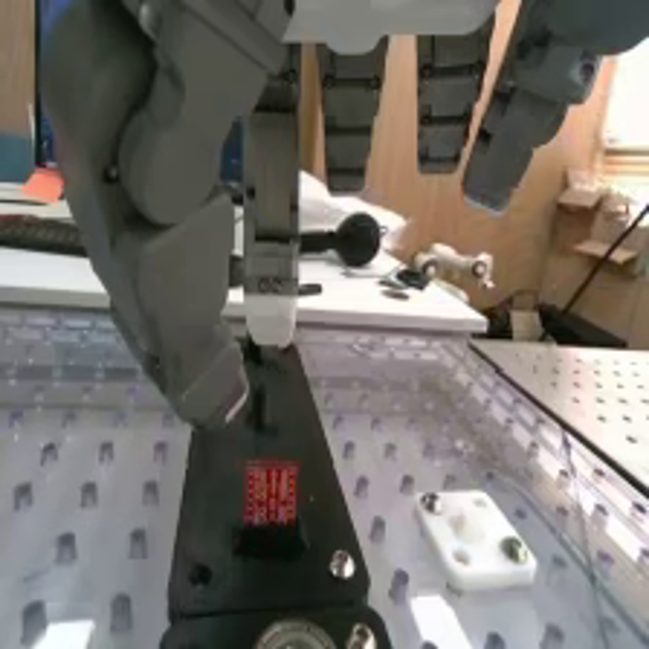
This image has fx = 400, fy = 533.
[request] Which object lies further away from the lens, the black plate at (224, 528) or pixel (389, 227)?
A. pixel (389, 227)
B. the black plate at (224, 528)
[reply] A. pixel (389, 227)
[request] is pixel (302, 601) behind pixel (18, 33) depth-wise
A. No
B. Yes
[reply] A. No
[request] I want to know how far pixel (314, 343) is from the camera.
A. 1102 mm
B. 622 mm
C. 351 mm
[reply] C. 351 mm
[request] Tell me by how much pixel (612, 276) is farther from the camera than pixel (56, 476).
A. 628 mm
B. 2409 mm
C. 321 mm
D. 1230 mm
[reply] B. 2409 mm
